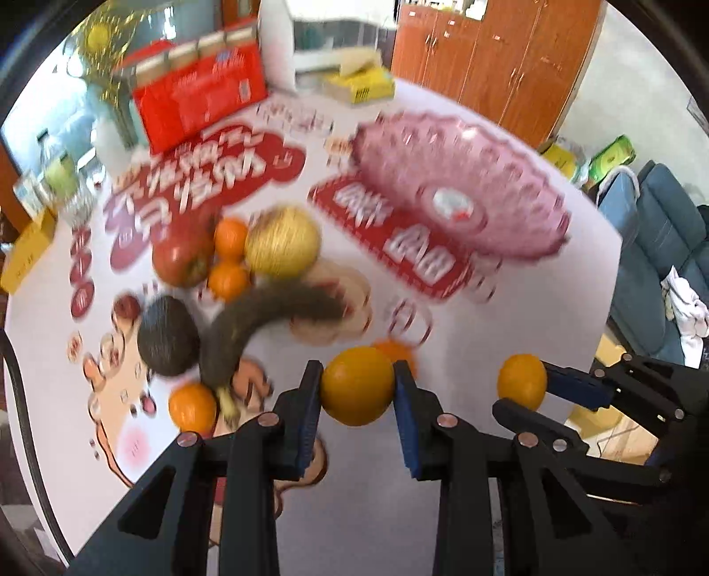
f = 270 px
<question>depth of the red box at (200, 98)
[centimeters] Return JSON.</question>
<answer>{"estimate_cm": 33.6}</answer>
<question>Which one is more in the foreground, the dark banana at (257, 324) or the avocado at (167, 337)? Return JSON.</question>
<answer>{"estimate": "avocado"}</answer>
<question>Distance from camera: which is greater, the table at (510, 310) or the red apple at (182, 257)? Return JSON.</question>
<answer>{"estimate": "table"}</answer>
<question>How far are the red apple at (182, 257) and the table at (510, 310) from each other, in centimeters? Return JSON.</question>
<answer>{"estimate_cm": 32.3}</answer>
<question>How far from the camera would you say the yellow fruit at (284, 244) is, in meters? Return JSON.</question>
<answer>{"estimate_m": 0.209}</answer>
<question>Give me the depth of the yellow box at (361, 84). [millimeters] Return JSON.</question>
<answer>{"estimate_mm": 418}</answer>
